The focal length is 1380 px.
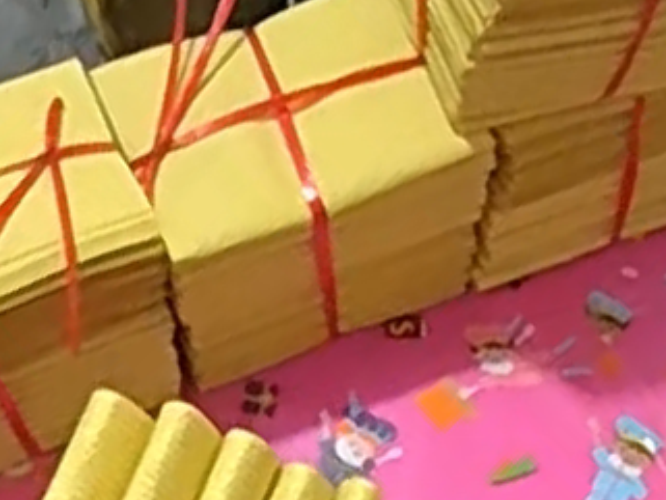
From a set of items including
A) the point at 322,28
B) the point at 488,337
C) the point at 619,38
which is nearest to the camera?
the point at 619,38

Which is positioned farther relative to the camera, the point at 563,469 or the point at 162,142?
the point at 563,469

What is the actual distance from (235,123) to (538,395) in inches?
8.73

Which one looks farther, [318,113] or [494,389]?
[494,389]

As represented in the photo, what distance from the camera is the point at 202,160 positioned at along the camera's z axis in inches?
25.24

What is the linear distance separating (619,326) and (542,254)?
0.191ft

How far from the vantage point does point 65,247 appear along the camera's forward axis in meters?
0.59

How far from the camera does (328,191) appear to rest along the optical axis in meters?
0.64

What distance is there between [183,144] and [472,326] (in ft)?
0.66

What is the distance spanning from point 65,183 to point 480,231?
225 millimetres

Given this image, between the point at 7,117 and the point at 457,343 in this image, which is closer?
the point at 7,117

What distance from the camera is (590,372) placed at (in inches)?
29.24

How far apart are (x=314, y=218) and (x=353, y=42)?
94mm

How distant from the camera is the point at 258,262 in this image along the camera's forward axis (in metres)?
0.65

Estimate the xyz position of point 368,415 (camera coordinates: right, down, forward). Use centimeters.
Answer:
(1.8, 8.6, 71.9)

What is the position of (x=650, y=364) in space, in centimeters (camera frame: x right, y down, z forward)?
(16.9, 6.1, 74.7)

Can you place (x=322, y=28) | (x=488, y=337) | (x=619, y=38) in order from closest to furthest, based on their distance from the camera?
(x=619, y=38) < (x=322, y=28) < (x=488, y=337)

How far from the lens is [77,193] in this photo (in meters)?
0.61

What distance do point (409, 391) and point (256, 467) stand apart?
0.45 m

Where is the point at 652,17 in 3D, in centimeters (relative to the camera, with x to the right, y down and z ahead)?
(13.9, -10.1, 61.5)

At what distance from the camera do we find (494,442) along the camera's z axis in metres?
0.72

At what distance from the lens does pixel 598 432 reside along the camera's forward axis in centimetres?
72.4

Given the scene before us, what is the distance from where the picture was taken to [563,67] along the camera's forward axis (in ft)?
2.05
